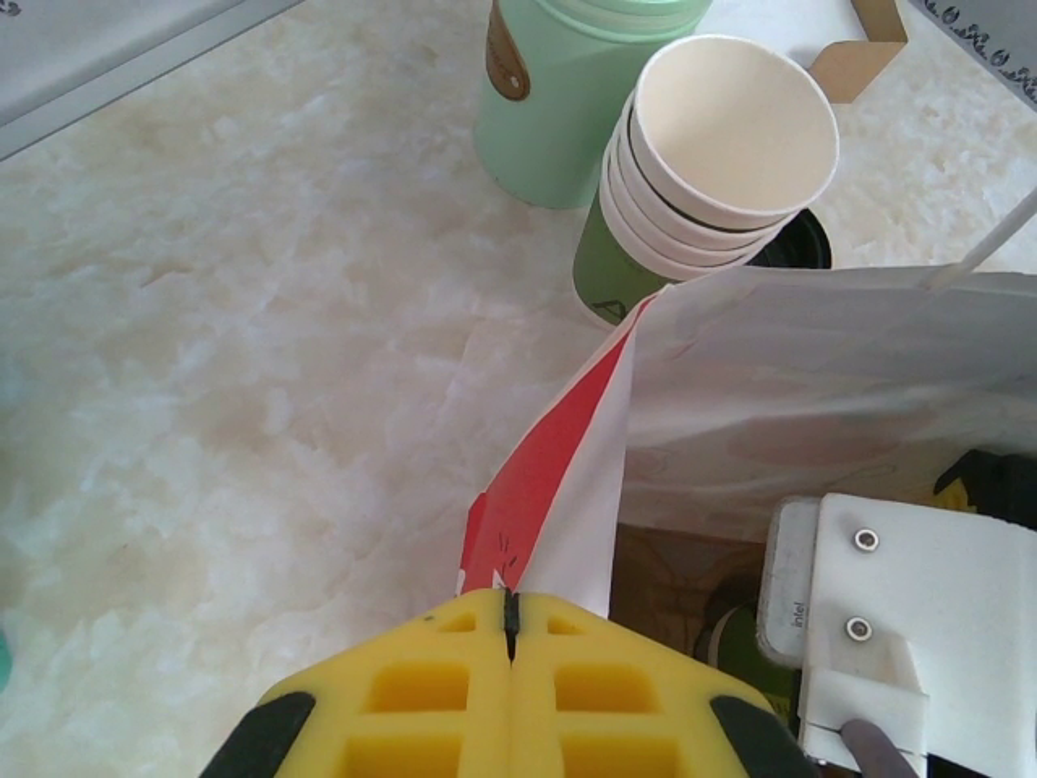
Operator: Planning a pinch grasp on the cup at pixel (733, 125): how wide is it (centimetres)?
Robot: Somewhere near 8.5 cm.
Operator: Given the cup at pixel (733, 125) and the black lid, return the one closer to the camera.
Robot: the cup
